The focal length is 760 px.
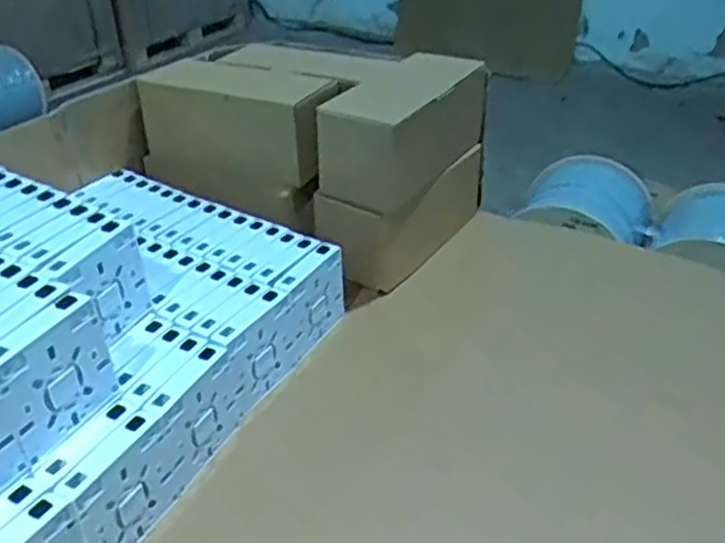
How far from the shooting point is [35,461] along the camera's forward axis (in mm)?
507

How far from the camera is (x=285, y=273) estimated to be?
2.305 ft

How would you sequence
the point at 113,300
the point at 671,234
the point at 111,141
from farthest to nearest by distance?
the point at 671,234 → the point at 111,141 → the point at 113,300

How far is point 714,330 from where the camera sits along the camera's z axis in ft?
2.890

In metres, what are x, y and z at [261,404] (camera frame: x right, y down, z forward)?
(-0.092, 0.121, 0.685)

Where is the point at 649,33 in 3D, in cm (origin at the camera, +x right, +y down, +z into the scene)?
(94.2, -78.3, 247.9)

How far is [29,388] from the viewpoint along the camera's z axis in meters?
0.489

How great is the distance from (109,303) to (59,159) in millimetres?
284

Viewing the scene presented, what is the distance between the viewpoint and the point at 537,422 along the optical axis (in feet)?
2.639

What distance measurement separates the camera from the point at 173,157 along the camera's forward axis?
874 millimetres

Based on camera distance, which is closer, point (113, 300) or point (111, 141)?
point (113, 300)

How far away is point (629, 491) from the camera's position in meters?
0.740

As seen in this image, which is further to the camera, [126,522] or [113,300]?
[113,300]

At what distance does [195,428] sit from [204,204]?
0.291 meters

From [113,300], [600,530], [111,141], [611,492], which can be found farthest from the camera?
[111,141]

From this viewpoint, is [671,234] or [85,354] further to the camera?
[671,234]

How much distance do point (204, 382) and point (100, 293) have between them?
10.7 centimetres

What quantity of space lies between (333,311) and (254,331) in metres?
0.129

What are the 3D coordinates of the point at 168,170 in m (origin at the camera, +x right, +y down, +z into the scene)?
(-0.229, -0.120, 0.892)

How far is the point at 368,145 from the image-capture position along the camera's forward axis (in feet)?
2.398

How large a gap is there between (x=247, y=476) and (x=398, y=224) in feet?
0.973

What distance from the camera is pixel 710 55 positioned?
2319 mm

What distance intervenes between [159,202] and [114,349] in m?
0.243
